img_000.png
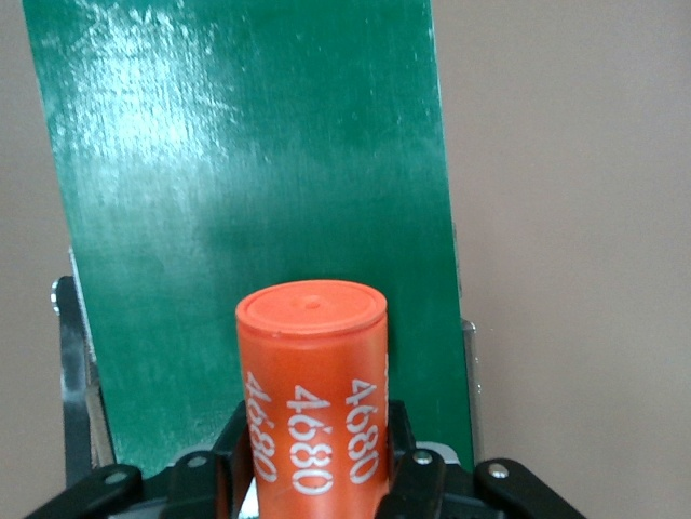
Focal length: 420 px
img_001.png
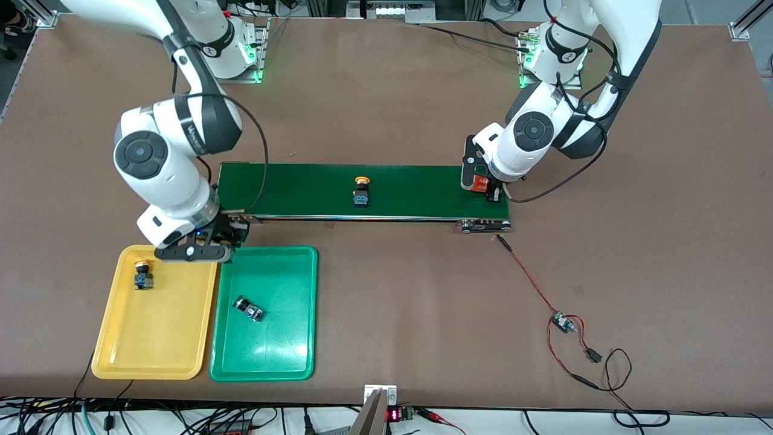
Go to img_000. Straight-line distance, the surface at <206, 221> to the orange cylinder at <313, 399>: 9 cm.
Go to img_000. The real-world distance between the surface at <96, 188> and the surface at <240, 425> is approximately 10 cm.
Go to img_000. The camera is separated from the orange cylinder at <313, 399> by 11 cm.
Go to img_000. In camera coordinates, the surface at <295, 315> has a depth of 12 cm.
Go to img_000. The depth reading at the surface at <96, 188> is 15 cm.
